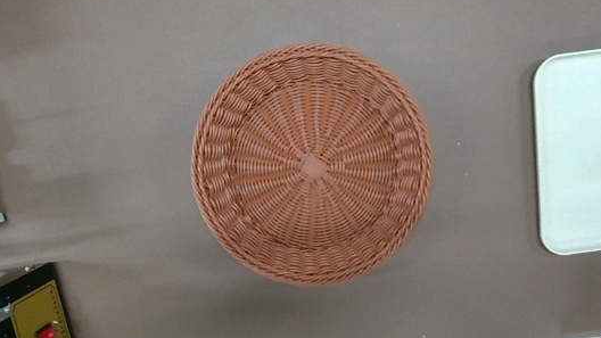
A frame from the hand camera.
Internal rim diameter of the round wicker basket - 0.27 m
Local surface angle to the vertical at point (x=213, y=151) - 37 deg
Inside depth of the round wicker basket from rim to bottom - 0.04 m
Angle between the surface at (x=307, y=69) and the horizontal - 57 deg
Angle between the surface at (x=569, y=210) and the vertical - 90 deg
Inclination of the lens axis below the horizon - 86 deg
